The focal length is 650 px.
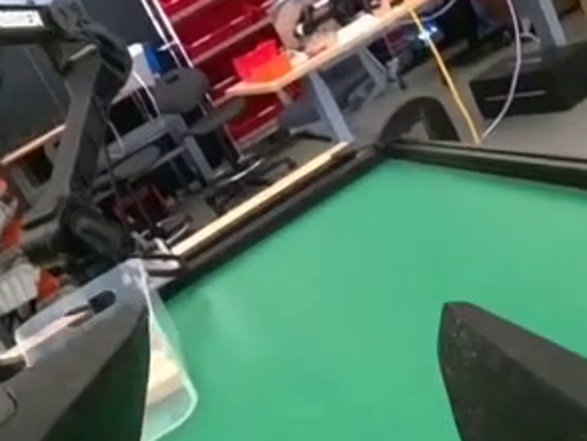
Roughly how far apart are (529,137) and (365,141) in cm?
219.6

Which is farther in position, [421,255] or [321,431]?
[421,255]

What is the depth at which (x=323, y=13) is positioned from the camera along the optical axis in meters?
2.58

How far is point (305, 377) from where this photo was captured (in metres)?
0.45

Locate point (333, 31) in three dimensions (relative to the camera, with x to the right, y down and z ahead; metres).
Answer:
(0.152, -0.754, 2.599)

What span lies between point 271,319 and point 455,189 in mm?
211

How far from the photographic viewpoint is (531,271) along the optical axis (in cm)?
43.8

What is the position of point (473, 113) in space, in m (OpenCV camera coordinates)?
(0.877, -0.529, 3.284)

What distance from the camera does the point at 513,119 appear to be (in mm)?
3065

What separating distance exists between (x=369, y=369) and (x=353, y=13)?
240.6cm

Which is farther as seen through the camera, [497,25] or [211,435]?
[497,25]

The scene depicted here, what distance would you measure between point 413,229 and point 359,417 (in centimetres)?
23.1

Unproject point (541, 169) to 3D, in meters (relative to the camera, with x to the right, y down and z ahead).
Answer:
(0.196, -0.041, 0.535)

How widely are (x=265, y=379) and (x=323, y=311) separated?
81 mm

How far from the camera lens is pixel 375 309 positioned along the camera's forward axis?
48.8cm

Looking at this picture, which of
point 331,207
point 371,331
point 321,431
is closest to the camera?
point 321,431

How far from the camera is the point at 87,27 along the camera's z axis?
0.80m

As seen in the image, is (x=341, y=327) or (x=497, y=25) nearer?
(x=341, y=327)

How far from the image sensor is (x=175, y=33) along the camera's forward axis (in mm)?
3638

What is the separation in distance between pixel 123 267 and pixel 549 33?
2900mm

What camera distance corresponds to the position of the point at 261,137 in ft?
12.50

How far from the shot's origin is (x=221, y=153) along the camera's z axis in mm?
3810

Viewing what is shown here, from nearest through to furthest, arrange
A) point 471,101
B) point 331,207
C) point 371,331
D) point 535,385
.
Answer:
point 535,385, point 371,331, point 331,207, point 471,101
